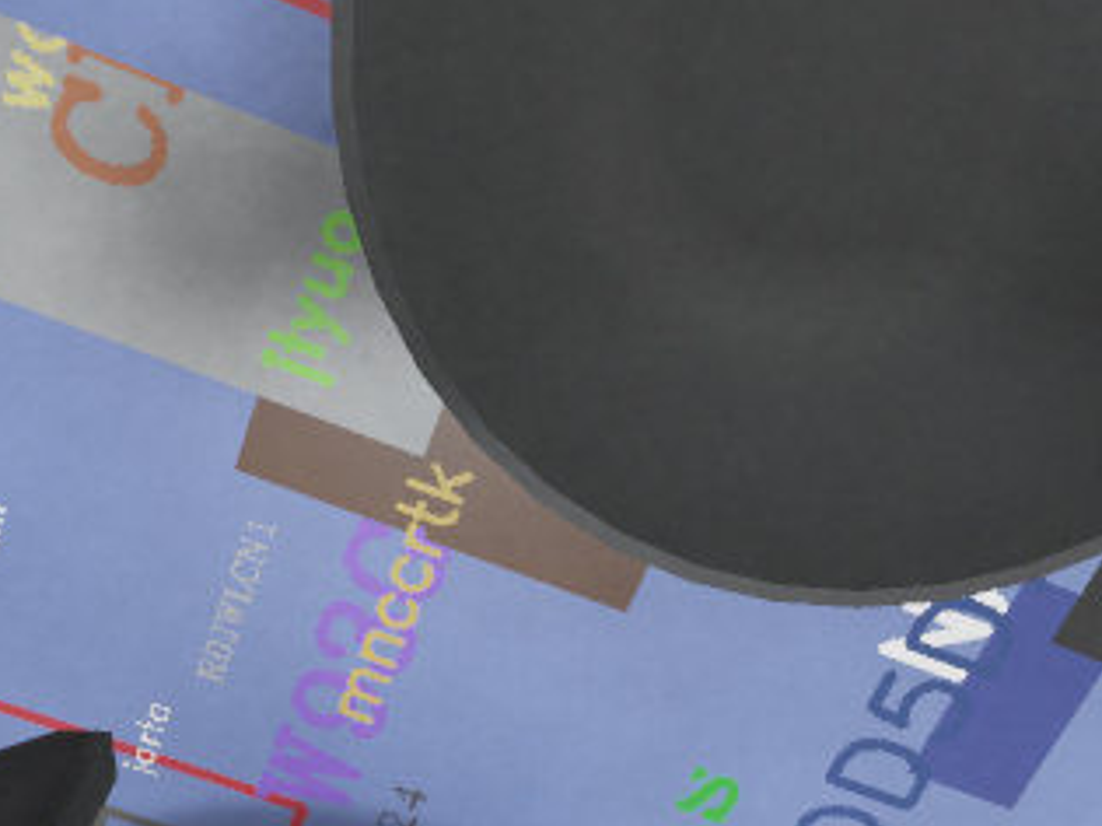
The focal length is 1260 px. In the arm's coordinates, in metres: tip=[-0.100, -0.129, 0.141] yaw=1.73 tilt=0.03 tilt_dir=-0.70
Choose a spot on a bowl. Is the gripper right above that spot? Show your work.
Bowl: at (918, 33)
Spot straight below the gripper: (597, 480)
Offset right in the image ~ 0.052 m
Offset up in the image ~ 0.066 m
Image right, in the arm's axes = (cos(yaw), sin(yaw)) = (cos(1.73), sin(1.73)) = (-0.159, 0.987)
Image up, in the arm's axes = (-sin(yaw), cos(yaw)) = (-0.987, -0.159)
Move = offset right * image right + offset up * image up = 0.052 * (-0.159, 0.987) + 0.066 * (-0.987, -0.159) = (-0.073, 0.041) m
Target = tip + move = (-0.100, -0.129) + (-0.073, 0.041) = (-0.173, -0.088) m
Distance to move = sqrt((-0.073)**2 + 0.041**2) = 0.084 m
Lined up (within 0.02 m)? 0.084 >= 0.02, so no
